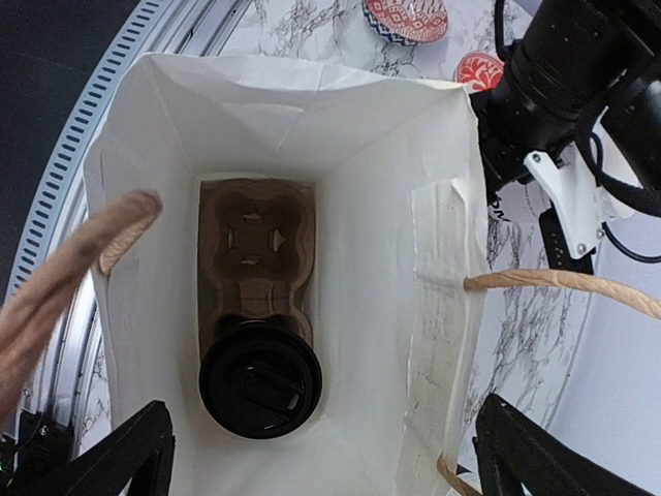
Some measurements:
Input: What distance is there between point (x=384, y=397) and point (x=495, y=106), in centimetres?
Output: about 18.6 centimeters
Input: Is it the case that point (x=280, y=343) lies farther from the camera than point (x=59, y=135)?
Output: no
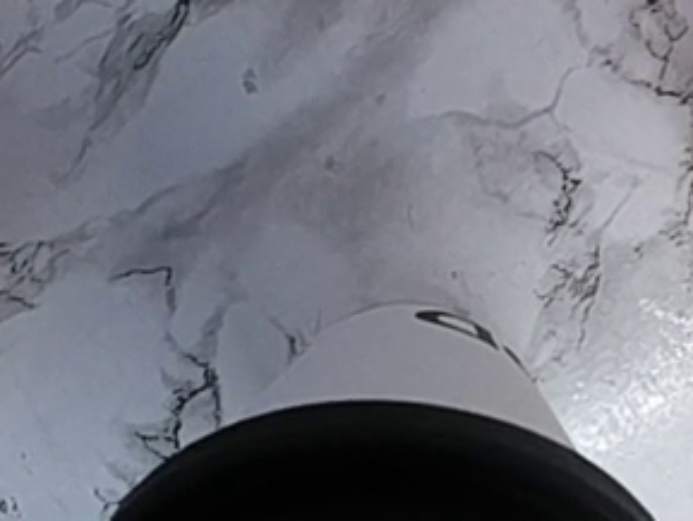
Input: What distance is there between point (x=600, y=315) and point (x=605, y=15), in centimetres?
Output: about 7.2 centimeters
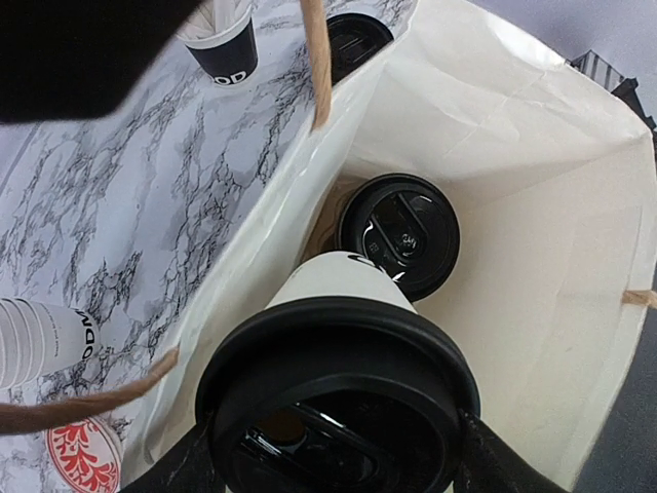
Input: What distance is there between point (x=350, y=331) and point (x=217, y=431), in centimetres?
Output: about 4.2 centimeters
